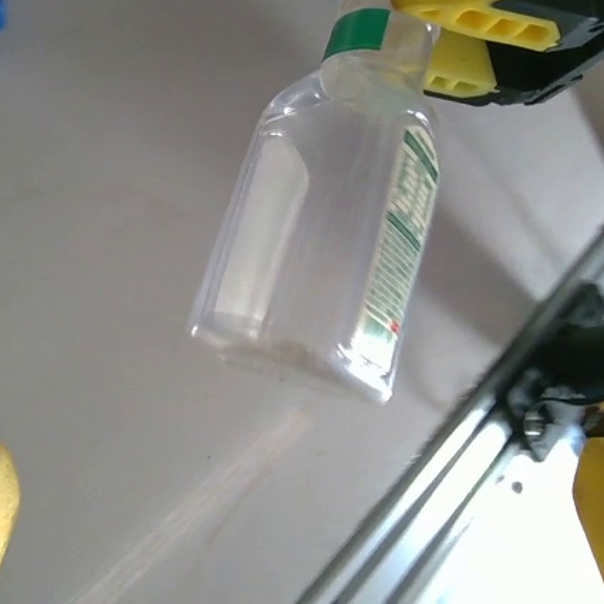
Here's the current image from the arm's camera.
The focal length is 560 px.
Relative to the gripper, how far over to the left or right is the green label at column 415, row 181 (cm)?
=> 4.0 to the right
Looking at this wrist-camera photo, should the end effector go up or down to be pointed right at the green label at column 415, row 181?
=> up
